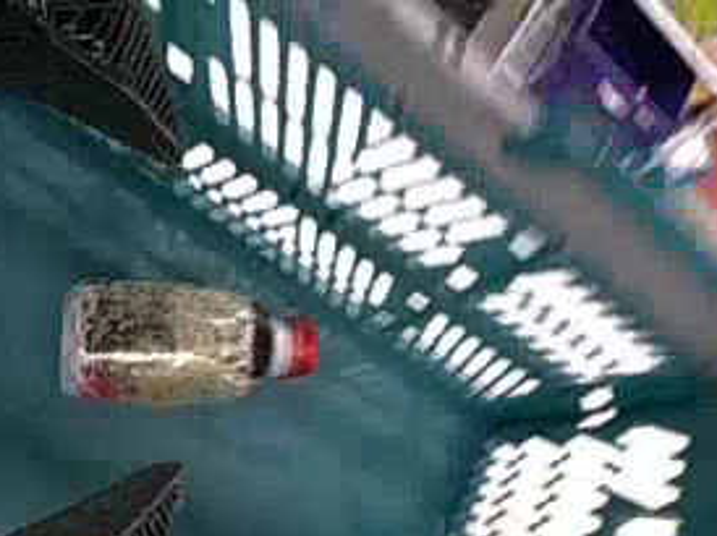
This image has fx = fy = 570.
Prompt: The bottle located at <168, 343> length?
[A] 0.64 meters
[B] 0.29 meters
[C] 0.13 meters
Response: C

Prompt: How much is the width of the bottle located at <168, 343>?
[A] 0.03 meters
[B] 0.05 meters
[C] 0.09 meters
Response: B

Prompt: Please report the distance between the lens and the bottle located at <168, 343>.
[A] 0.25 meters
[B] 0.17 meters
Response: A

